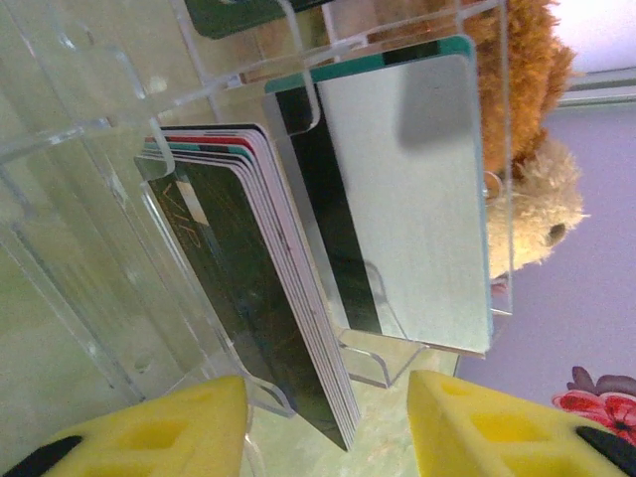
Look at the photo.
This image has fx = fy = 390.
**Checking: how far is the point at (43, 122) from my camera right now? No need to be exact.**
108mm.

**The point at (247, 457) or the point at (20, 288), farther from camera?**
The point at (247, 457).

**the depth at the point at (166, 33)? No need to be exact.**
130mm.

